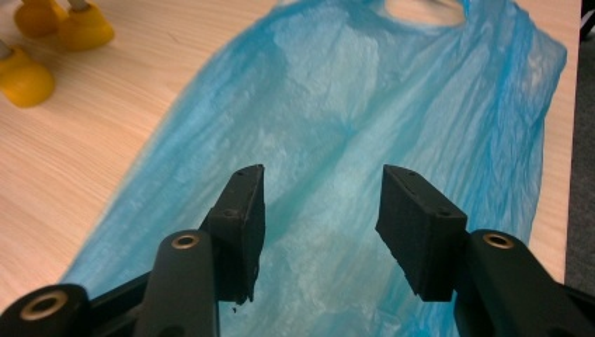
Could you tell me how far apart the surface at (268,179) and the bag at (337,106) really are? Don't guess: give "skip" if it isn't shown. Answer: Approx. 74 mm
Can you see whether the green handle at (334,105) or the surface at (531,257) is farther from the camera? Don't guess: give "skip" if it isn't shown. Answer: skip
